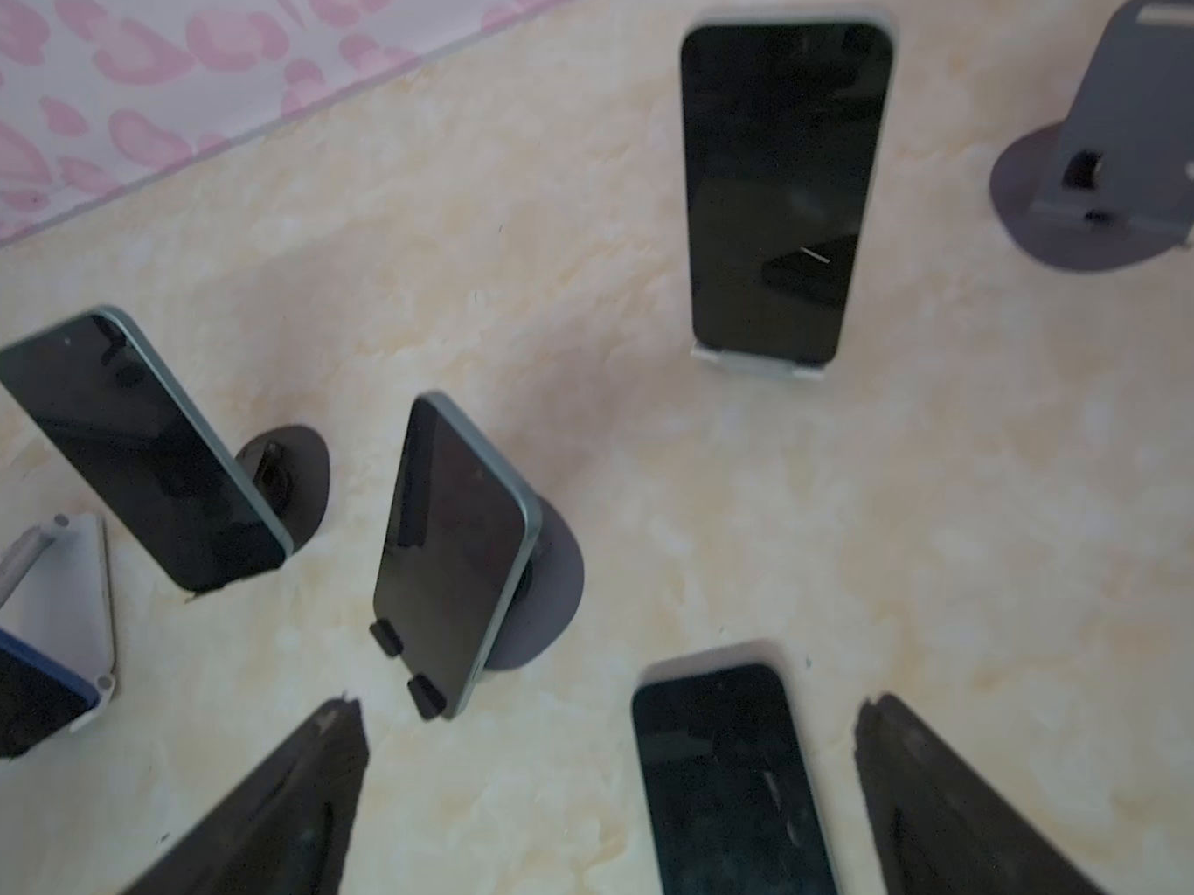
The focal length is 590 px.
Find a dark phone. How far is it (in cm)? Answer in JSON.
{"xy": [735, 822], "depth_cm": 24.2}
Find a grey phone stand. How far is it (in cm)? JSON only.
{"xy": [1102, 185], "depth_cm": 24.9}
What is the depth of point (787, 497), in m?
0.288
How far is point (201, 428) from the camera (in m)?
0.286
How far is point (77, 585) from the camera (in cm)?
38.4
